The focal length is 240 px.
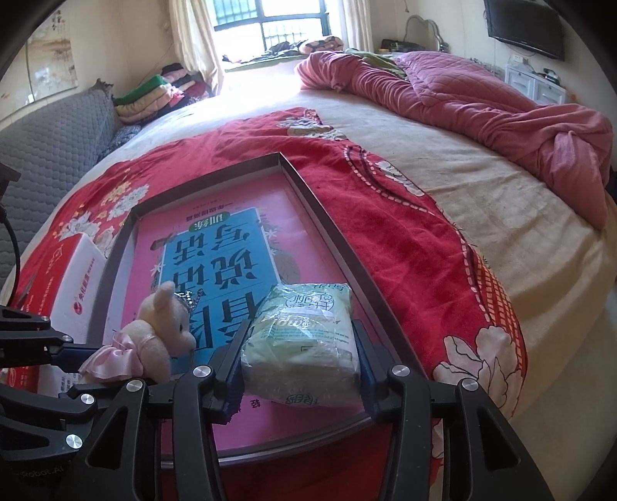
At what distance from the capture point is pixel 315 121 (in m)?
0.486

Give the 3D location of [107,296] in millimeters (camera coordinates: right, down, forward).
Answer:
(-196, 32, 175)

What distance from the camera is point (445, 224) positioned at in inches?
7.45

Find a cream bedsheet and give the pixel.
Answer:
(520,231)

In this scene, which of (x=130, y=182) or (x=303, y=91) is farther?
(x=303, y=91)

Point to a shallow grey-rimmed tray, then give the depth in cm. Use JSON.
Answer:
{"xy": [300, 191], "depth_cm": 24.4}

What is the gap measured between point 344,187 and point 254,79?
2.779 metres

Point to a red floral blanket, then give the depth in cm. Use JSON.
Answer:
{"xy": [405, 251], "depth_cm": 18.7}

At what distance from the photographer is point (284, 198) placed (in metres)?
0.261

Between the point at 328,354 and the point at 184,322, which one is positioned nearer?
the point at 328,354

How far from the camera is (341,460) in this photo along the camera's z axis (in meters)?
0.099

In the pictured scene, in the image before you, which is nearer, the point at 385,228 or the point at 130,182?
the point at 385,228

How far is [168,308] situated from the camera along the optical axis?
0.404 ft

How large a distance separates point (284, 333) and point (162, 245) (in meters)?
0.216

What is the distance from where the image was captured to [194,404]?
60 mm

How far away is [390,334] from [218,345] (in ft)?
0.375

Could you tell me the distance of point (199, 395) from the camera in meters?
0.065

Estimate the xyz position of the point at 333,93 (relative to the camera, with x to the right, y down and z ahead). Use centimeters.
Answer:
(11.4, -66.3, 74.6)

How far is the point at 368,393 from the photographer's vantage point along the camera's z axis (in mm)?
74

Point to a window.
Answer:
(278,23)

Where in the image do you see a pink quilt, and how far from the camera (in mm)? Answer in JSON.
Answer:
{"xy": [462, 92], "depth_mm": 363}

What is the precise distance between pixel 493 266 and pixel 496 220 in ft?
0.253
